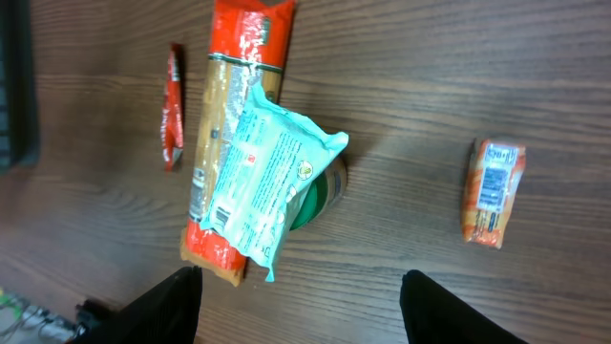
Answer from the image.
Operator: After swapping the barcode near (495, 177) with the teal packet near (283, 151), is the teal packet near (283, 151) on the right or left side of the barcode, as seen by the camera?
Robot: Right.
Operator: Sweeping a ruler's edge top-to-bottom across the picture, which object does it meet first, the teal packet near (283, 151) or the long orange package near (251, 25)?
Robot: The long orange package.
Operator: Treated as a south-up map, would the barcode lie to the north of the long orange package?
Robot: Yes.
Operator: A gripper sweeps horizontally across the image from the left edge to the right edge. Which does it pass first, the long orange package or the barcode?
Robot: The long orange package.
